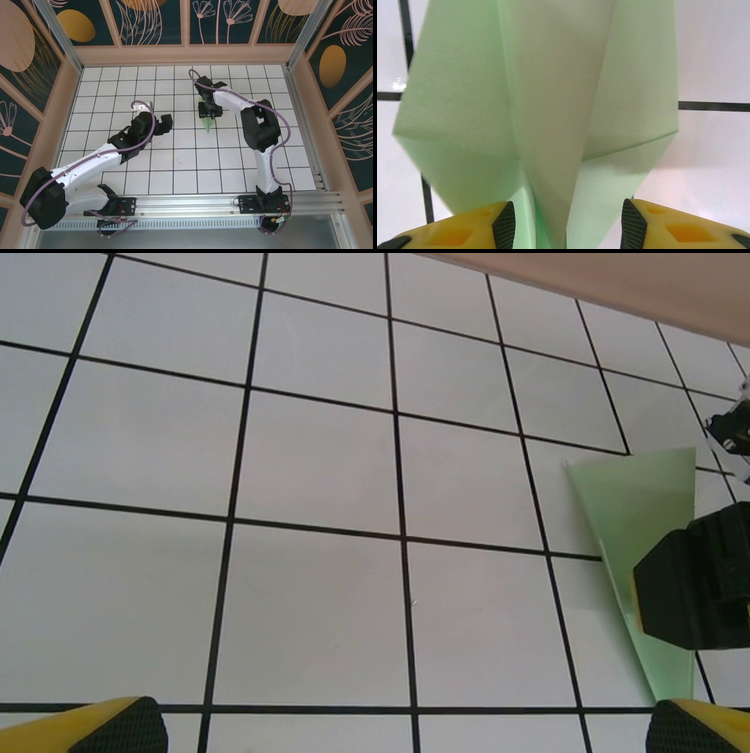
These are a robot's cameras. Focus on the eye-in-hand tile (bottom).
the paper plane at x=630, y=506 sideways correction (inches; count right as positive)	6.6
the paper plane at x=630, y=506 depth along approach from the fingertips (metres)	0.275
